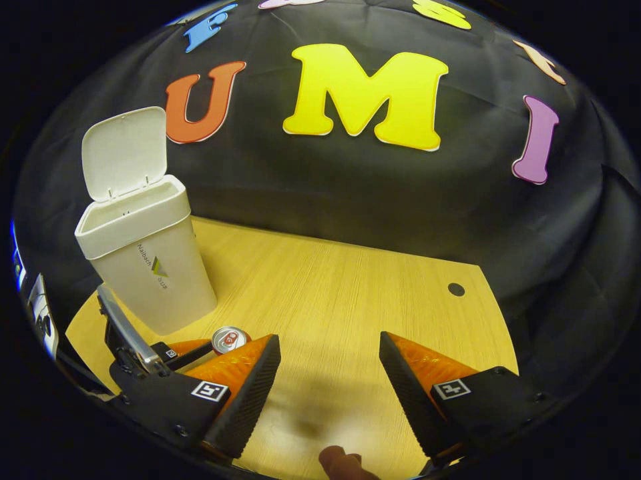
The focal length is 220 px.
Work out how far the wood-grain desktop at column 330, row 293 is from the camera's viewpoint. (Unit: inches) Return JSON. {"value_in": 19.1}
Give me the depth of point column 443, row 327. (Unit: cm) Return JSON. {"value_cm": 38.8}
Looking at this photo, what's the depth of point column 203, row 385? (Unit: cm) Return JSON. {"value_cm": 6.3}
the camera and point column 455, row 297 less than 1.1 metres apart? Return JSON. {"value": true}
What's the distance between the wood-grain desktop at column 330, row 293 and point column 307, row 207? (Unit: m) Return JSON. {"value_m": 0.269}
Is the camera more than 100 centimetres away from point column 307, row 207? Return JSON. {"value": false}
